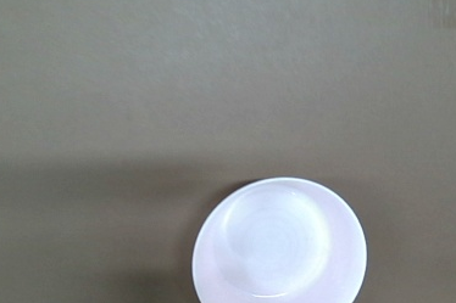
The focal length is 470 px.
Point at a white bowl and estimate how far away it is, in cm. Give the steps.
Location: (281, 247)
Edges: (193, 261), (366, 261)
Size in pixels = 366 - 193 = 173 px
True size ~ 12.3 cm
Distance from the camera = focal length * true size / size in pixels = 470 * 12.3 / 173 = 33.4 cm
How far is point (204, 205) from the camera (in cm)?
35.3
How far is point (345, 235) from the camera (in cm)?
34.9
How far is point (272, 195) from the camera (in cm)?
35.4
